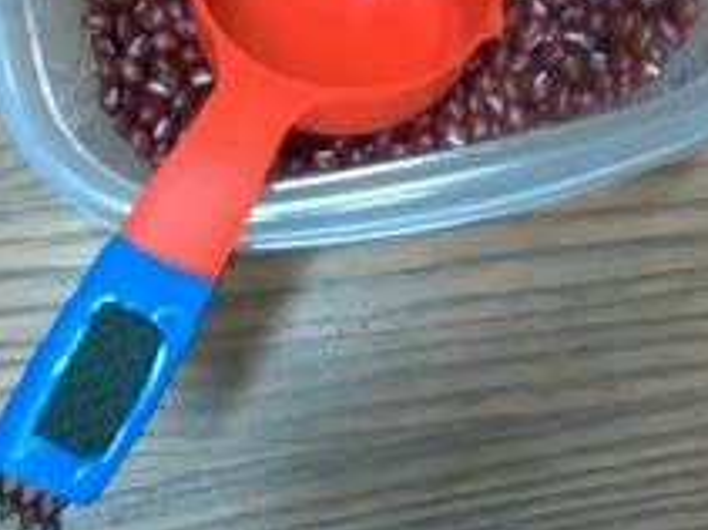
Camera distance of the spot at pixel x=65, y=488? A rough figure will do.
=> ~18 cm
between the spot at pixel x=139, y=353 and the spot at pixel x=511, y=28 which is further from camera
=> The spot at pixel x=511, y=28
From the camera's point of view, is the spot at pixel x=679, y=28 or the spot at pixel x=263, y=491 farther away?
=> The spot at pixel x=263, y=491
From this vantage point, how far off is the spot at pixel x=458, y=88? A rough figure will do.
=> ~24 cm
